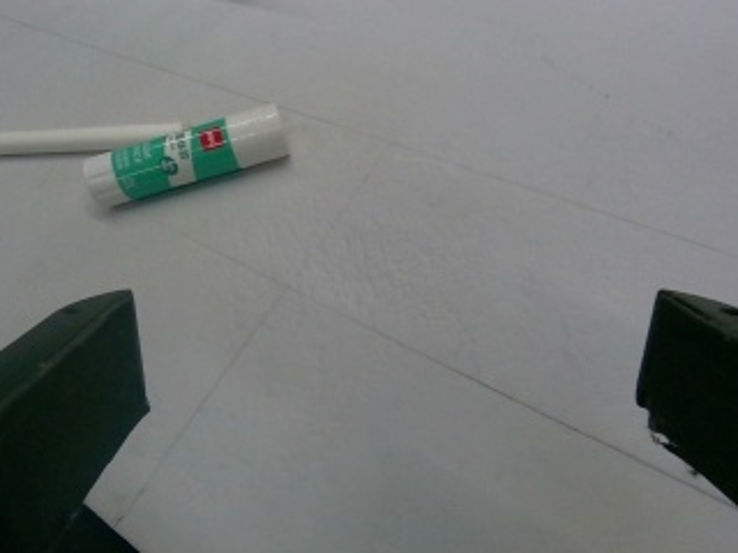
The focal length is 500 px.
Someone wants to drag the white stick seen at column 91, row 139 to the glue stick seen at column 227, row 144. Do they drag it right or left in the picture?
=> right
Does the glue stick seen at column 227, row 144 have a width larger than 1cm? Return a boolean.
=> True
